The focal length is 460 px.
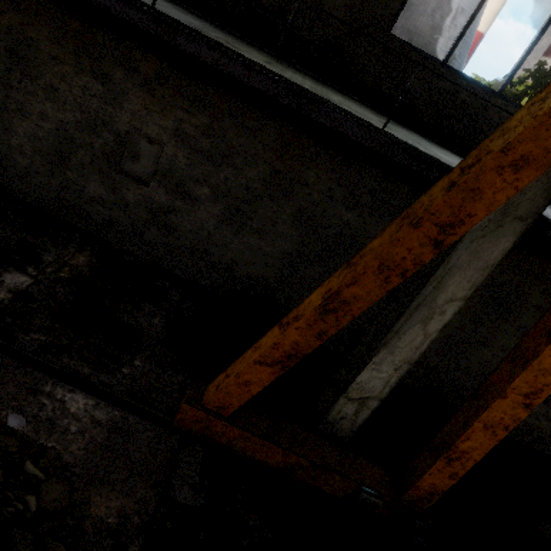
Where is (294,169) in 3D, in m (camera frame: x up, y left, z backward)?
(1.72, -0.29, -7.42)

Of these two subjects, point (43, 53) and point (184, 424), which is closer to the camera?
point (184, 424)

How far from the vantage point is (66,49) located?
6.83 metres

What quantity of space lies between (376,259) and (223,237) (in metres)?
4.75

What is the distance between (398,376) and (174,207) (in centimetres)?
465

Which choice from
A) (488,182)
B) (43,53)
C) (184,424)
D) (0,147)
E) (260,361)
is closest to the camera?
(488,182)

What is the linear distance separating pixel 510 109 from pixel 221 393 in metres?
5.72

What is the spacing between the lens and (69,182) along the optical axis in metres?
7.78

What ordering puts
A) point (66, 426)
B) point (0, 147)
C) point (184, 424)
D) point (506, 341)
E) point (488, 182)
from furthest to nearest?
point (506, 341), point (0, 147), point (184, 424), point (66, 426), point (488, 182)

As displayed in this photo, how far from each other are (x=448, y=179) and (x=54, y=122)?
6.59 m

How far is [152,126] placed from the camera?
23.8 ft

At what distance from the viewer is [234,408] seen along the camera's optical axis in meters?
5.09

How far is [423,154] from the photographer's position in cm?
477

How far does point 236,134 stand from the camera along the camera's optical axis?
23.8ft

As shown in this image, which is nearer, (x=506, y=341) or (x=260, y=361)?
(x=260, y=361)

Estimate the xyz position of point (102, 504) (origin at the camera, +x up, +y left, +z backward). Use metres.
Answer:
(-2.25, 1.71, -4.39)

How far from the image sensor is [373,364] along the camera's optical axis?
17.6 feet

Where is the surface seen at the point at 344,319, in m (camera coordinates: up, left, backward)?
(-0.38, -0.59, -4.06)

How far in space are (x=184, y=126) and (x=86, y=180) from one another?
2056mm

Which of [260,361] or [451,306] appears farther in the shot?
[451,306]

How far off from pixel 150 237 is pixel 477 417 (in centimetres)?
590

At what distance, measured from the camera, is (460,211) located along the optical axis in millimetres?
3309

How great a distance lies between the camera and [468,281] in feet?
15.8
